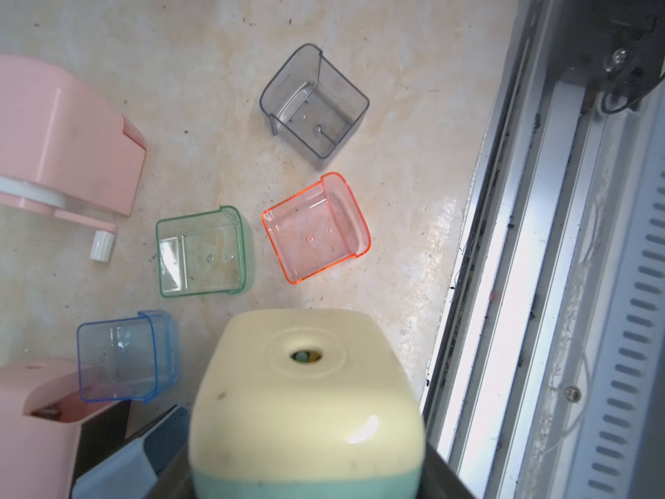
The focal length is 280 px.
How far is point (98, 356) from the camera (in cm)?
20.6
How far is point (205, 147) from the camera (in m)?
0.21
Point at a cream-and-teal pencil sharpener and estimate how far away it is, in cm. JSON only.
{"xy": [307, 421], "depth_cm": 5.4}
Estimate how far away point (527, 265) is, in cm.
20.0
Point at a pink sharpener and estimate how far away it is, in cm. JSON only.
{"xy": [55, 149], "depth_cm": 15.0}
